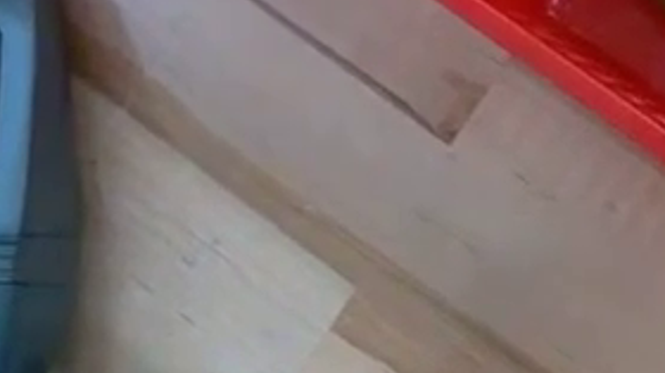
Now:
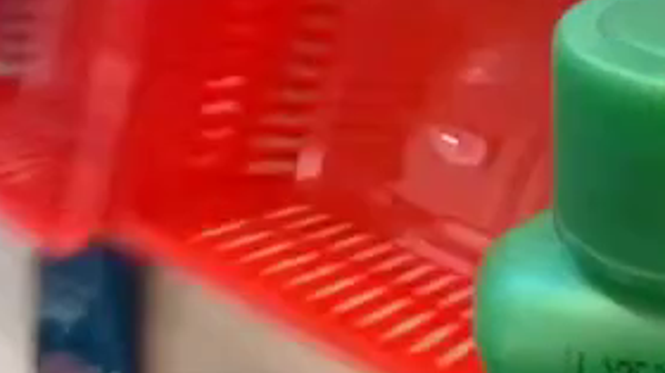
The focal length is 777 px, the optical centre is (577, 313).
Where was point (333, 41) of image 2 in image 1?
out of view
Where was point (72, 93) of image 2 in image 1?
out of view
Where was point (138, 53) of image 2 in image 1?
out of view
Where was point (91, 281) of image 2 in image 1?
out of view
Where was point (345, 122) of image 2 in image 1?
out of view
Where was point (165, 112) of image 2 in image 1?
out of view
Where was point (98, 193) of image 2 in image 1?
out of view
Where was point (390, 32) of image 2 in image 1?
out of view
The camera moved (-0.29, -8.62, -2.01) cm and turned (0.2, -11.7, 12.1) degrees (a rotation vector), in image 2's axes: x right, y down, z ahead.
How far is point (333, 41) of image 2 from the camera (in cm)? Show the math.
Same point in image 1: out of view, so can't triangulate
Depth by eye ≈ 21.7 cm
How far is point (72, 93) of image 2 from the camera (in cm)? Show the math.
Same point in image 1: out of view, so can't triangulate
Depth by eye ≈ 24.8 cm
